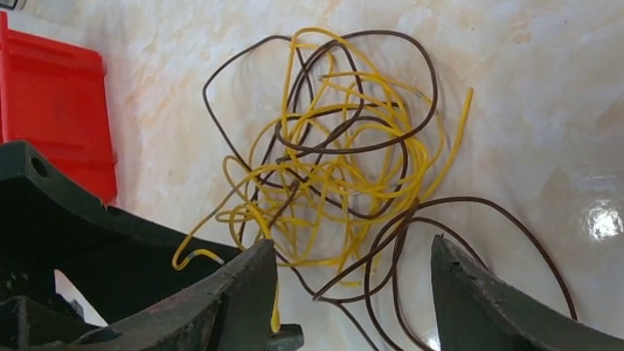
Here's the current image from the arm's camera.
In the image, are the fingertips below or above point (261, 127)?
Below.
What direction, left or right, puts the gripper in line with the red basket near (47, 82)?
Left.
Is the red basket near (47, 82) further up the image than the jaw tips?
Yes.
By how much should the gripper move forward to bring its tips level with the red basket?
22.5 cm.
